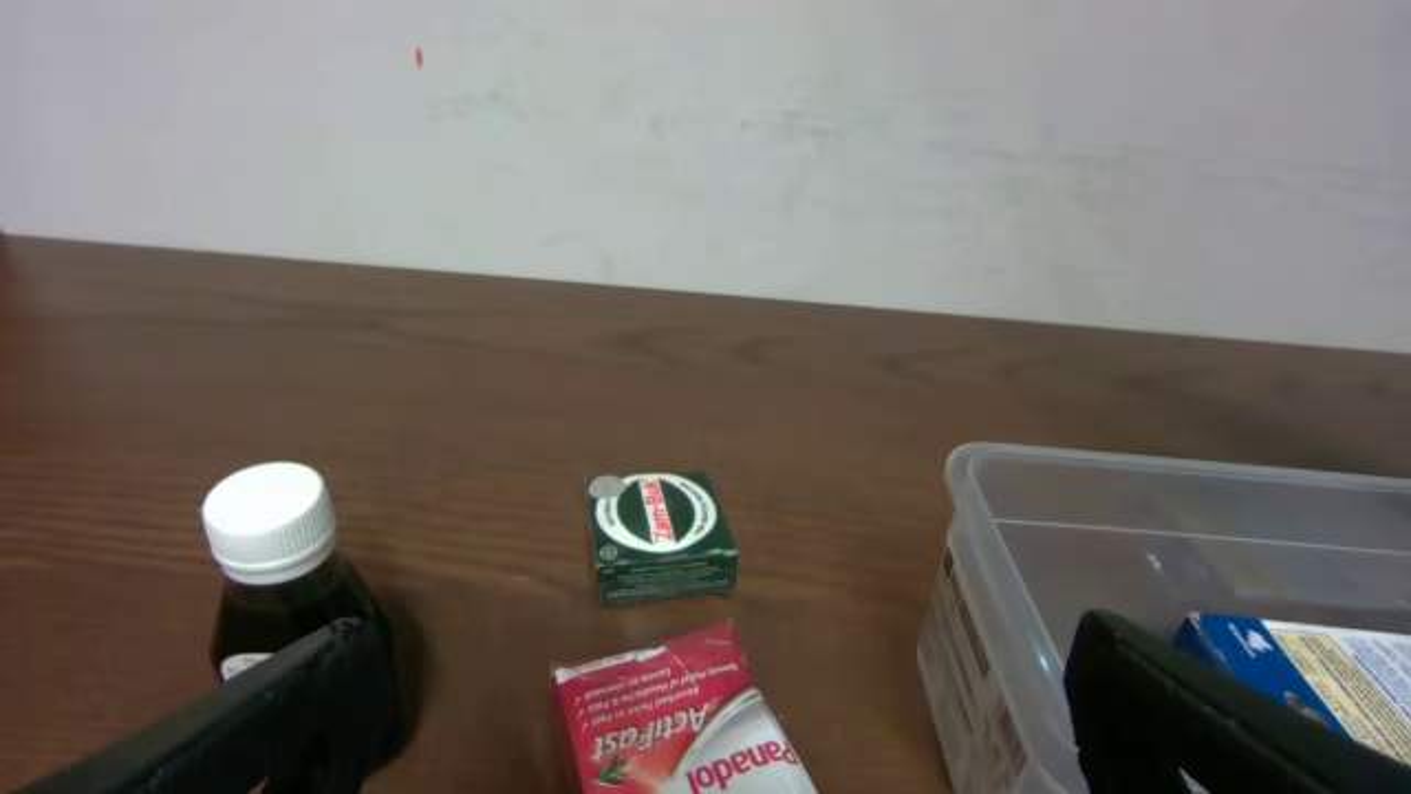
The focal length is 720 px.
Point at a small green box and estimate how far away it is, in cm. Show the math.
Location: (664, 541)
Endpoints: (594, 542), (728, 528)
Span in the image = sqrt((728 - 594)^2 + (542 - 528)^2) = 135 px
Real span ≈ 6.1 cm
Distance from the camera = focal length * real span / span in the image = 720 * 6.1 / 135 = 32.5 cm
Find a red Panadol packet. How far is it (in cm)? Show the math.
Location: (664, 713)
Endpoints: (573, 757), (767, 709)
Span in the image = sqrt((767 - 573)^2 + (757 - 709)^2) = 200 px
Real span ≈ 6.5 cm
Distance from the camera = focal length * real span / span in the image = 720 * 6.5 / 200 = 23.4 cm
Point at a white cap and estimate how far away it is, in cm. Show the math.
Location: (267, 510)
Endpoints: (251, 466), (289, 579)
Span in the image = sqrt((289 - 251)^2 + (579 - 466)^2) = 119 px
Real span ≈ 3.4 cm
Distance from the camera = focal length * real span / span in the image = 720 * 3.4 / 119 = 20.6 cm
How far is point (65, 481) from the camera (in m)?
0.350
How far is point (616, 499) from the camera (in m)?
0.334
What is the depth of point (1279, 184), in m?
0.571
